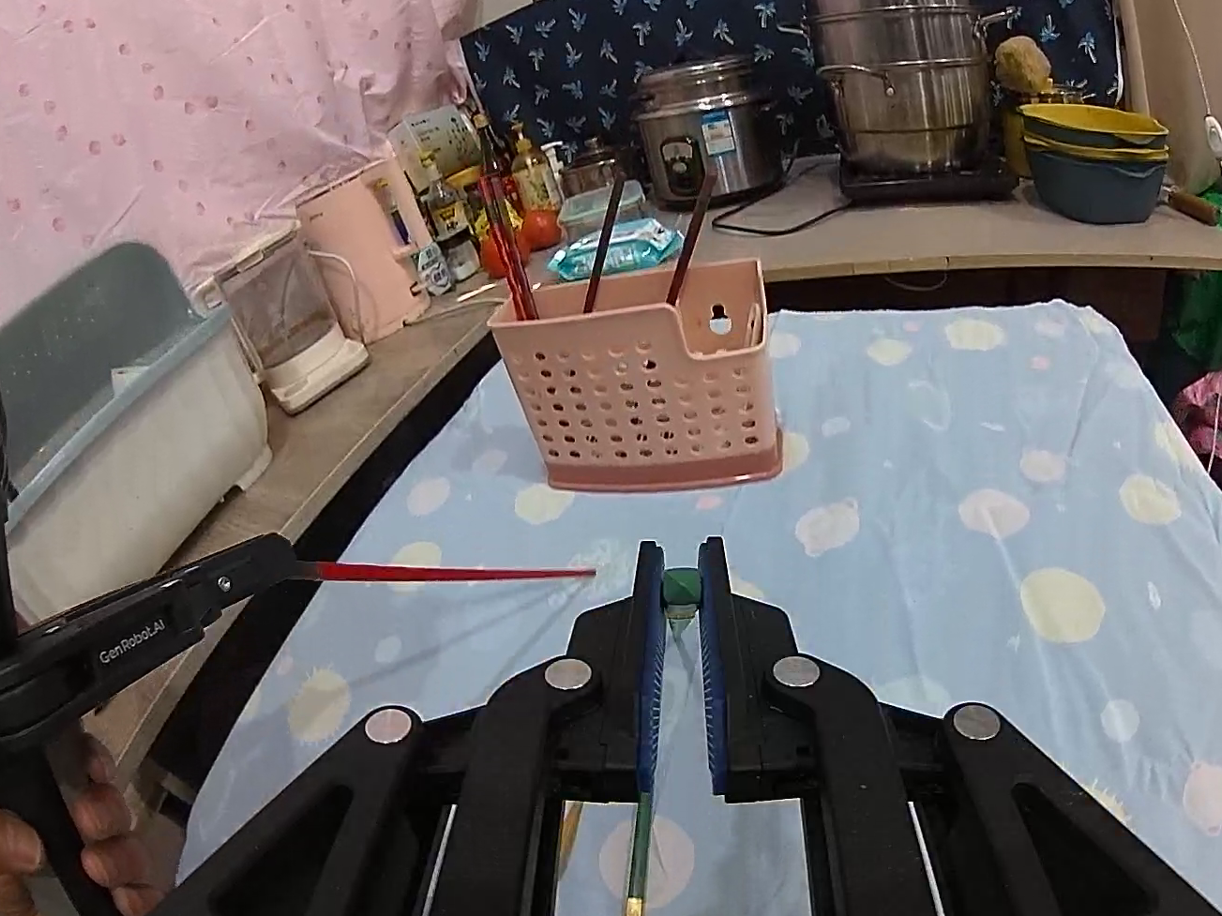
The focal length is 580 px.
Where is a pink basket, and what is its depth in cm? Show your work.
Pixel: (641, 393)
Edge pixels: (517, 396), (769, 367)
Size in the image = √((769 − 517)² + (396 − 367)²) = 254 px
Real size ≈ 18.3 cm
Distance = focal length × real size / size in the image = 580 × 18.3 / 254 = 41.8 cm
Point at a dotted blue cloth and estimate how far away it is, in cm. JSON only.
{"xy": [989, 516], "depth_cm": 33.5}
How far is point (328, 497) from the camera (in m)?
0.475
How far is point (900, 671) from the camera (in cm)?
26.9
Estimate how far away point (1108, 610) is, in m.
0.253
